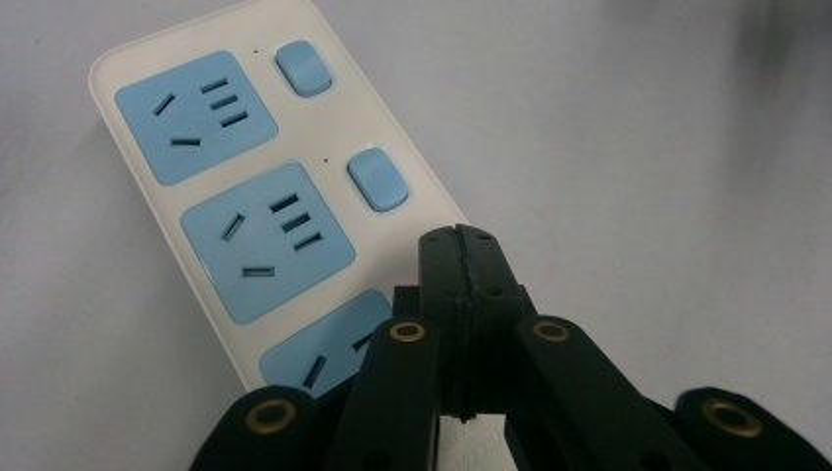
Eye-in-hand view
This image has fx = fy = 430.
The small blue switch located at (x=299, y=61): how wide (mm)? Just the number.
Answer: 11
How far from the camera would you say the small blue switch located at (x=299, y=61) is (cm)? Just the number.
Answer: 12.6
